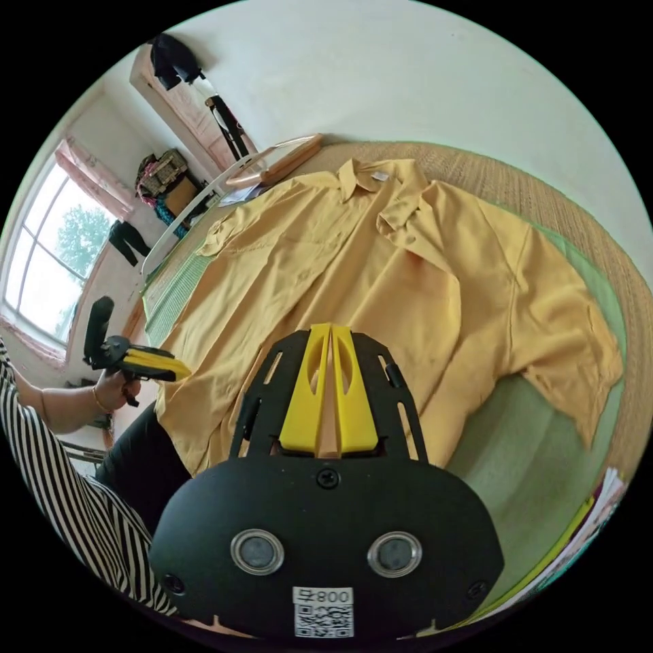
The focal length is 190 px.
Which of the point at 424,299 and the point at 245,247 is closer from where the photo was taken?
the point at 424,299

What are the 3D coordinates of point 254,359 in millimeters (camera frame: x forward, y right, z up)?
(288, -120, -46)

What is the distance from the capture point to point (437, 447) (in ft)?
0.521

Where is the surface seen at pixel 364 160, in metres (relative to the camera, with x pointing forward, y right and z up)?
(0.440, 0.106, 0.515)

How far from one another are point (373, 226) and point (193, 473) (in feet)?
1.872

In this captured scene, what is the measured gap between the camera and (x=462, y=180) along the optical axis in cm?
29.9

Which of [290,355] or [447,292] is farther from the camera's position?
[447,292]

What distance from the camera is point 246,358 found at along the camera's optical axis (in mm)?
294

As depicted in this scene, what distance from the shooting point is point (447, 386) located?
0.603 ft

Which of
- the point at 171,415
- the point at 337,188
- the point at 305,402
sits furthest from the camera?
the point at 337,188

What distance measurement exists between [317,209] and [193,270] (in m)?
0.445

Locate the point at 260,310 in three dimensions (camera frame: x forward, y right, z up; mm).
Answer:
(330, -125, 36)

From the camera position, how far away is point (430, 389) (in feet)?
0.626

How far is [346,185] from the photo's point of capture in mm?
370

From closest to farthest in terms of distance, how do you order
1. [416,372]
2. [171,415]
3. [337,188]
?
1. [416,372]
2. [171,415]
3. [337,188]

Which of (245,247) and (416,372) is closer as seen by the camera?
(416,372)

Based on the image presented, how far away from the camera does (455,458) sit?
159 mm

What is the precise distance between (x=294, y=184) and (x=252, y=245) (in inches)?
9.80

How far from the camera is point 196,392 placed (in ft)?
0.973

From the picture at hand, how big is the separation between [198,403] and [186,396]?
3.7cm

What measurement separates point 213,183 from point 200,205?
1.404 metres

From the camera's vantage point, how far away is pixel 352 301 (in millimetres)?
275

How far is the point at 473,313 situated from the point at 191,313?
0.587 m
